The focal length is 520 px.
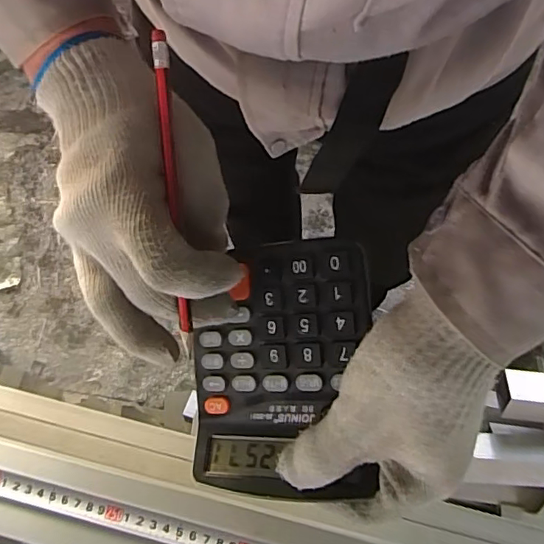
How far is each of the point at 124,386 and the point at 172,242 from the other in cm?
91.6

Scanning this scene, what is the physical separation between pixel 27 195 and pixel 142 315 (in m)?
1.156

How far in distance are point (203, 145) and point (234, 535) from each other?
0.271 m

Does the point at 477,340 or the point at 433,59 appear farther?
the point at 433,59

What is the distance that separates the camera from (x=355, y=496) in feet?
0.911

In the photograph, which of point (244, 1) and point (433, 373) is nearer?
point (244, 1)

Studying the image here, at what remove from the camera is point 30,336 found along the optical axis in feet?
3.760

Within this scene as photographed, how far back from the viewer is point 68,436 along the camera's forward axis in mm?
475

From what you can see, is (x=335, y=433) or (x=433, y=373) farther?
(x=335, y=433)

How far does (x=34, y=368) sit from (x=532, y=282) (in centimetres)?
110.5

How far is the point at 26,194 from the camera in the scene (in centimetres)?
128.7

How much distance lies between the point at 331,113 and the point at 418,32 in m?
0.107

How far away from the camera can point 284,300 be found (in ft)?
1.002

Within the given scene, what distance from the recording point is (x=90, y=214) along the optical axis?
10.20 inches

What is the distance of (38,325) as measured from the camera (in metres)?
1.156

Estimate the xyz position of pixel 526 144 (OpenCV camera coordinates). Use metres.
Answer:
(0.113, -0.057, 0.229)

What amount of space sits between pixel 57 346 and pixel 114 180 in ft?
3.232

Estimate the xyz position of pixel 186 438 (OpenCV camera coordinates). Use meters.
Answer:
(-0.077, 0.151, 0.468)

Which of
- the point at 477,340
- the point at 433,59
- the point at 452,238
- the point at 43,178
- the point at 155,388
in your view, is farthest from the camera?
the point at 43,178

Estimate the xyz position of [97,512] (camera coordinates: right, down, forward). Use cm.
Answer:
(-12.7, 17.6, 37.8)

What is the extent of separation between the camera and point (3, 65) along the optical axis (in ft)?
4.650

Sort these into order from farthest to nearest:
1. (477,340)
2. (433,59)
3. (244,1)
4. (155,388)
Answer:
(155,388)
(433,59)
(477,340)
(244,1)

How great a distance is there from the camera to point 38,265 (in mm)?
1206
